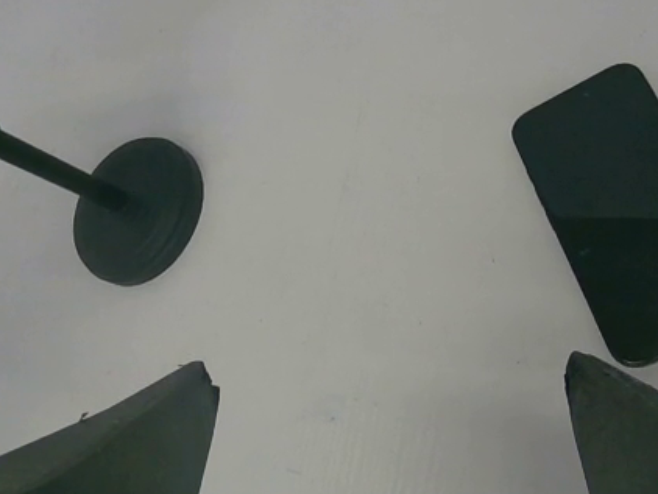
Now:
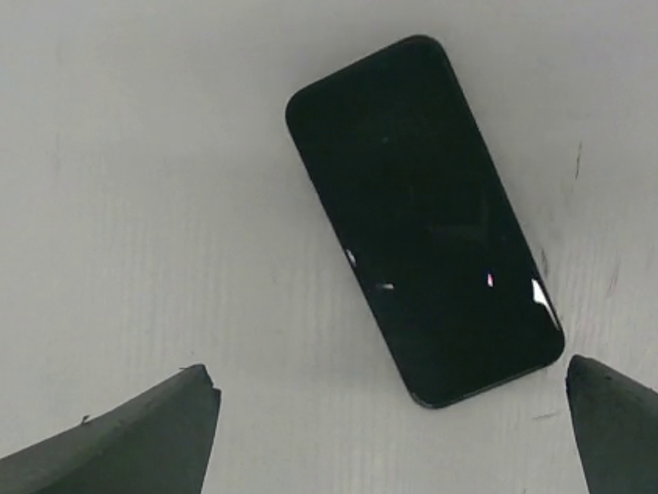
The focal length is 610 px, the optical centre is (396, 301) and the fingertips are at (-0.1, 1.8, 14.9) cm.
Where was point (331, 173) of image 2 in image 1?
[545, 173]
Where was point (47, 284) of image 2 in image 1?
[321, 271]
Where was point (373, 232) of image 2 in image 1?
[578, 217]
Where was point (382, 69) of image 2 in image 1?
[589, 91]
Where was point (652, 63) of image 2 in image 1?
out of view
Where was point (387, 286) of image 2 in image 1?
[584, 251]
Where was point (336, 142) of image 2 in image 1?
[550, 146]
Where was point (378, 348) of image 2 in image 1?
[581, 317]
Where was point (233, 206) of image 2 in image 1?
[466, 204]
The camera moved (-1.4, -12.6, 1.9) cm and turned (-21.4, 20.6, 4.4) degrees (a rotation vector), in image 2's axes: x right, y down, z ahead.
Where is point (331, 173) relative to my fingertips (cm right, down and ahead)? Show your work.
Same point in image 1: (545, 173)
Lens distortion: small
Corrected for the turn = (545, 173) rotated by (21.4, -20.6, -4.4) degrees = (304, -99)
Parallax in y = -99 − 173 = -272 px
Pixels from centre = -99 − 301 = -400 px
Depth = (focal length × move down − pixels from centre × move ahead) ÷ parallax = (610 × (-12.6) − (-400) × 1.9) ÷ (-272) = (-7686 − (-760)) ÷ (-272) = -6926 ÷ (-272) = 25.5 cm
Right of the camera = (x − centre x) × depth ÷ focal length = (331 − 396) × 25.5 ÷ 610 = -2.7 cm
Down from the camera = (y − centre y) × depth ÷ focal length = (173 − 301) × 25.5 ÷ 610 = -5.4 cm
Offset = (right, down, depth) − fingertips = (-2.7, -5.4, 25.5) − (-0.1, 1.8, 14.9) = (-2.6, -7.2, 10.6) cm
Is that point where the fingertips would close? no
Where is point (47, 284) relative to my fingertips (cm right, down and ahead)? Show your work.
Same point in image 1: (321, 271)
Lens distortion: small
Corrected for the turn = (321, 271) rotated by (21.4, -20.6, -4.4) degrees = (40, 21)
Parallax in y = 21 − 284 = -263 px
Pixels from centre = 21 − 301 = -280 px
Depth = (focal length × move down − pixels from centre × move ahead) ÷ parallax = (610 × (-12.6) − (-280) × 1.9) ÷ (-263) = (-7686 − (-532)) ÷ (-263) = -7154 ÷ (-263) = 27.2 cm
Right of the camera = (x − centre x) × depth ÷ focal length = (47 − 396) × 27.2 ÷ 610 = -15.6 cm
Down from the camera = (y − centre y) × depth ÷ focal length = (284 − 301) × 27.2 ÷ 610 = -0.8 cm
Offset = (right, down, depth) − fingertips = (-15.6, -0.8, 27.2) − (-0.1, 1.8, 14.9) = (-15.5, -2.6, 12.3) cm
Is that point where the fingertips would close? no
